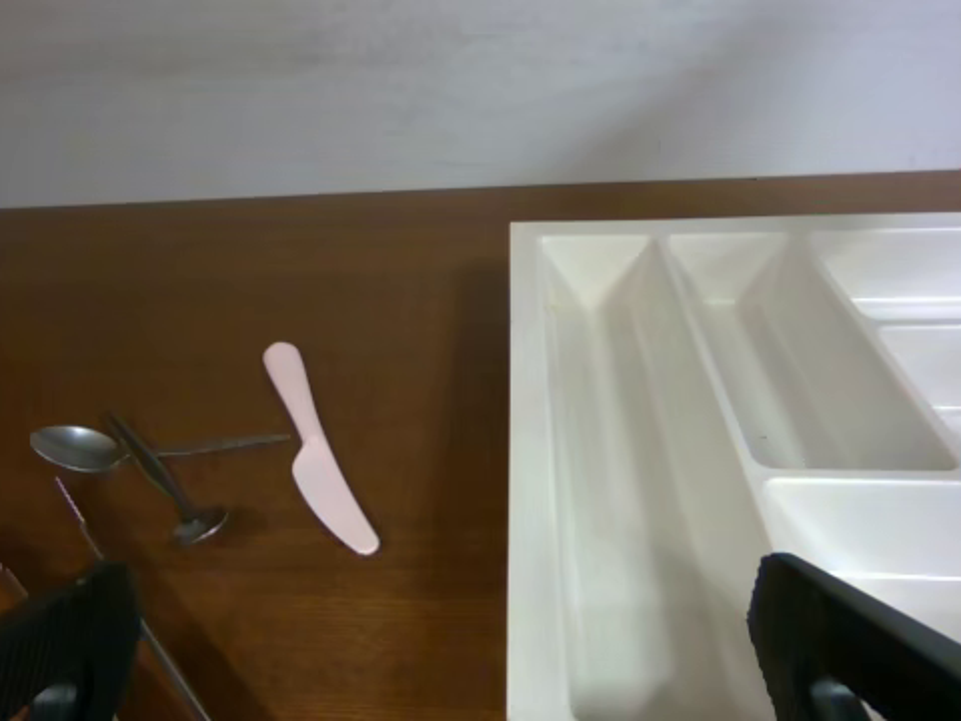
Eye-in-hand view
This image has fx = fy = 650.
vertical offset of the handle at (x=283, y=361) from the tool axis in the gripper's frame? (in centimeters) down: 10.4
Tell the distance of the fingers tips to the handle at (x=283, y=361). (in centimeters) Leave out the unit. 32.6
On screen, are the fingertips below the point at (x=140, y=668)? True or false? false
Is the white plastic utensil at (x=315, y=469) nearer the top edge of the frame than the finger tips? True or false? true
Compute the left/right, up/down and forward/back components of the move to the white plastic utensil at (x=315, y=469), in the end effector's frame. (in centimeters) left: 6.8, down: 12.0 and forward: 19.9
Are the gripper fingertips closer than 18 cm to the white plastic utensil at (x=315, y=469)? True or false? false
